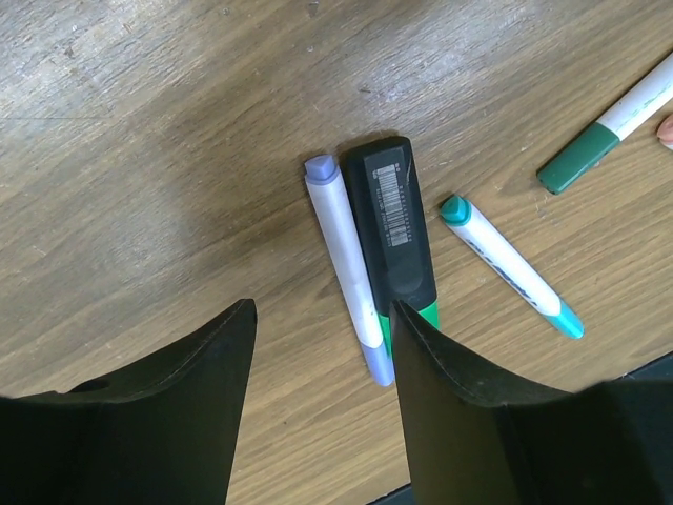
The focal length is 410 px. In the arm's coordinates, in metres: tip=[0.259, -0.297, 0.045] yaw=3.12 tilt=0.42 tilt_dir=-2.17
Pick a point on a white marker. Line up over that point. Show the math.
White marker: pixel (328, 194)
Where the gripper would land: (307, 268)
Offset right in the picture ≈ 0.007 m
Offset up in the picture ≈ 0.036 m
Picture right, in the arm's axes = (cos(yaw), sin(yaw)) = (cos(3.12), sin(3.12)) = (-1.000, 0.022)
Picture up, in the arm's axes = (-sin(yaw), cos(yaw)) = (-0.022, -1.000)
Move = offset right · picture right + offset up · picture up = 0.007 · (-1.000, 0.022) + 0.036 · (-0.022, -1.000) = (-0.008, -0.036) m
Target = tip + move = (0.259, -0.297) + (-0.008, -0.036) = (0.251, -0.333) m
Distance to move = √((-0.008)² + (-0.036)²) = 0.037 m
Lined up already (within 0.02 m)? 0.037 ≥ 0.02, so no
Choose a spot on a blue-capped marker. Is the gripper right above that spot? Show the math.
Blue-capped marker: pixel (464, 218)
Where the gripper would land: (307, 268)
Offset right in the picture ≈ 0.063 m
Offset up in the picture ≈ 0.021 m
Picture right, in the arm's axes = (cos(yaw), sin(yaw)) = (cos(3.12), sin(3.12)) = (-1.000, 0.022)
Picture up, in the arm's axes = (-sin(yaw), cos(yaw)) = (-0.022, -1.000)
Move = offset right · picture right + offset up · picture up = 0.063 · (-1.000, 0.022) + 0.021 · (-0.022, -1.000) = (-0.063, -0.020) m
Target = tip + move = (0.259, -0.297) + (-0.063, -0.020) = (0.196, -0.317) m
Distance to move = √((-0.063)² + (-0.020)²) = 0.066 m
Lined up (within 0.02 m)? 0.066 ≥ 0.02, so no
